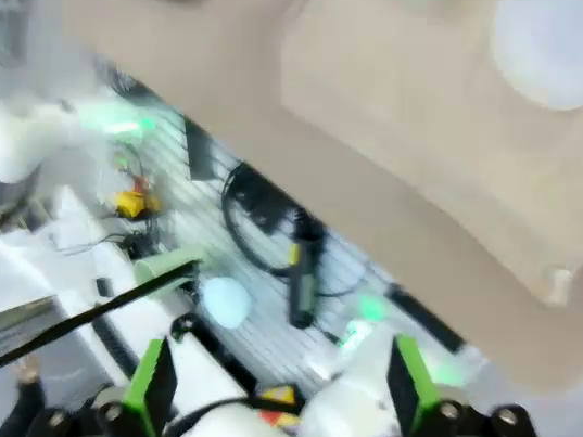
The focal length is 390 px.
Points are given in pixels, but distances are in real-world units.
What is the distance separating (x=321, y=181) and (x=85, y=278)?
2.867 feet

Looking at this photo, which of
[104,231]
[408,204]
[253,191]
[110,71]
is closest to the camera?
[408,204]

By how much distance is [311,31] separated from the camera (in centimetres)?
41.9

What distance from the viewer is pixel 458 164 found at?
37.4 cm

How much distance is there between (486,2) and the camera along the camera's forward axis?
0.32m

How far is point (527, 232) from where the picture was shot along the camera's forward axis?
0.35 m

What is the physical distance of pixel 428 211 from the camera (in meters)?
0.42

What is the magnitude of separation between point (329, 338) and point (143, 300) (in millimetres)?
567

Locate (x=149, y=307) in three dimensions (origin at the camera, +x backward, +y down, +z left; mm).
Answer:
(-974, 233, 374)

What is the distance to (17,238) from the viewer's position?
1.04 m

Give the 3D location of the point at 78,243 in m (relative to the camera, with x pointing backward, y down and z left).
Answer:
(-1.045, 0.069, 0.626)

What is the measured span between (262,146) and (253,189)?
8.16 inches

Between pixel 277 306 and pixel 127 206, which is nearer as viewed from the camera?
pixel 277 306

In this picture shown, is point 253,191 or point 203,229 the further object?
point 203,229

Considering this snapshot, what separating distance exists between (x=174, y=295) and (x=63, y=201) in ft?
1.68

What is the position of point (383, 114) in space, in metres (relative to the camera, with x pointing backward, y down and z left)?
(-0.404, -0.111, -0.099)

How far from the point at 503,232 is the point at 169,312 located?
0.80m

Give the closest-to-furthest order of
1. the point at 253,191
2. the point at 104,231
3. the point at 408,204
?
the point at 408,204 → the point at 253,191 → the point at 104,231

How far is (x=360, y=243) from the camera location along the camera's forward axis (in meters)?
0.48

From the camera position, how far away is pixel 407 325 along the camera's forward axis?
0.61m

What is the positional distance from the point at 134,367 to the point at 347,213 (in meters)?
0.98

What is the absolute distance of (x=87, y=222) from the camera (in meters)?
1.05
